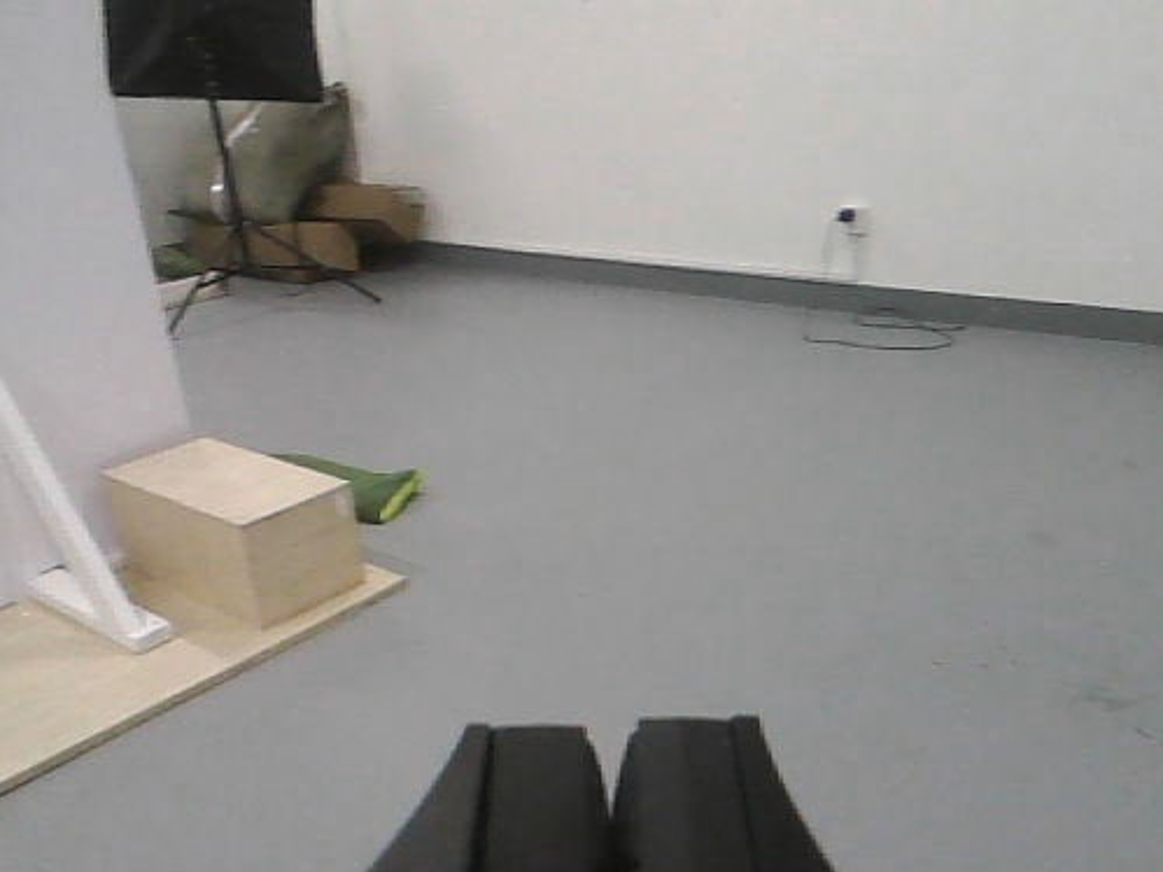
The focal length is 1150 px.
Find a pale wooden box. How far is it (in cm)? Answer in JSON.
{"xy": [248, 535], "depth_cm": 196.5}
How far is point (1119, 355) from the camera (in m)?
3.266
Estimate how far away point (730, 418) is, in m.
2.991
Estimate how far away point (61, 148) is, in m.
2.096
